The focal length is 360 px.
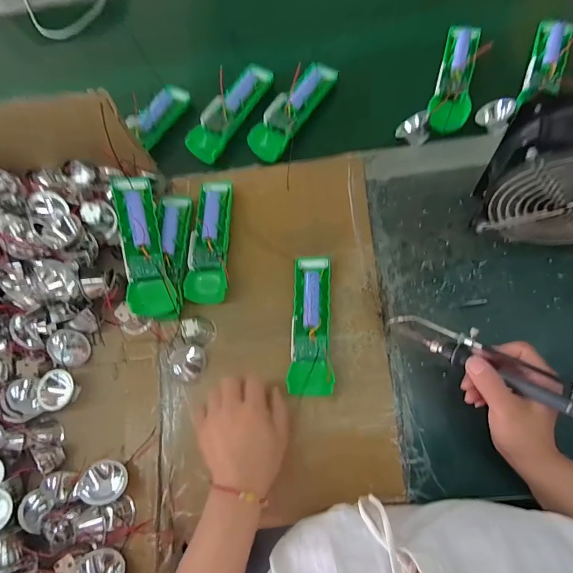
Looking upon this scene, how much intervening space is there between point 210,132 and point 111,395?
1.218 feet

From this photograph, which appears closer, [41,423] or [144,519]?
[144,519]

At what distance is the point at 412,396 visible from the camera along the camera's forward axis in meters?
0.38

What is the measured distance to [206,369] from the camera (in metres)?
0.42

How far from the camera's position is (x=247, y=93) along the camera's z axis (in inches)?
21.09

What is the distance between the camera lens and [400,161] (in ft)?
1.59

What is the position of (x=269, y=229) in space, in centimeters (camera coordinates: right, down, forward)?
(-1.9, -6.4, 46.2)

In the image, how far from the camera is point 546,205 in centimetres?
35.9

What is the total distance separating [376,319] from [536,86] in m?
0.34

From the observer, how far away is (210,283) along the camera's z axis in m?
0.44

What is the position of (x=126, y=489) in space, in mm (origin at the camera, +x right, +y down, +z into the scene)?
(-166, 214, 356)

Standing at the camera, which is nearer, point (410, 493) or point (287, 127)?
point (410, 493)

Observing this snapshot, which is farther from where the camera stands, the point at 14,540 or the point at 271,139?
the point at 271,139

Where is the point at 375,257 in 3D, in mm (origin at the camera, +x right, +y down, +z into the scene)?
(111, -31, 444)

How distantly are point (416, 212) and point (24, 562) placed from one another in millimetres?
551

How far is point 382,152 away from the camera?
1.603ft

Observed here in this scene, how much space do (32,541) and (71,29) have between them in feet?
2.42

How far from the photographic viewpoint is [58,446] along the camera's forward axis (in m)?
0.38

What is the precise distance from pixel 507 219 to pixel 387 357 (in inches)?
7.72

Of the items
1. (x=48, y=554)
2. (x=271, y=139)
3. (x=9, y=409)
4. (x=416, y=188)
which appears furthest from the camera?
(x=271, y=139)

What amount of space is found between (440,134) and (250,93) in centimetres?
25.9

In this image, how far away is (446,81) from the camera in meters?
0.48

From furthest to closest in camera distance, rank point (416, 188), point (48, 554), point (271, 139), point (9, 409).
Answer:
1. point (271, 139)
2. point (416, 188)
3. point (9, 409)
4. point (48, 554)
